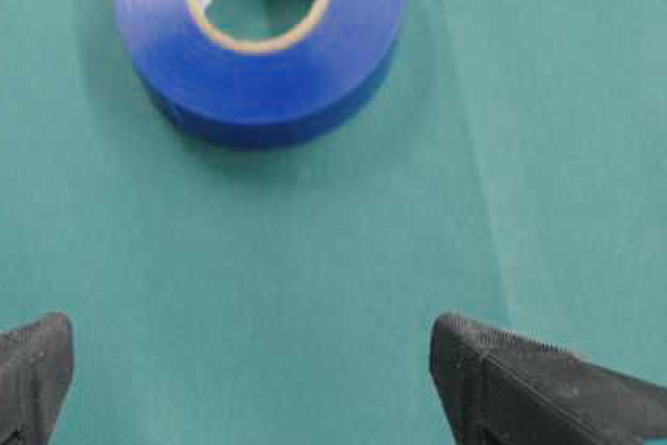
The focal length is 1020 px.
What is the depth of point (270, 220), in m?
0.258
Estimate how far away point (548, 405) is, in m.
0.112
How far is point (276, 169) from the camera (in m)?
0.261
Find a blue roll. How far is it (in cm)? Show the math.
Location: (283, 90)
Opposite edges: (122, 35), (396, 35)
Apparent size = 396 - 122 = 274 px
Physical size ≈ 6.8 cm
Distance = focal length × physical size / apparent size = 1020 × 6.8 / 274 = 25.3 cm
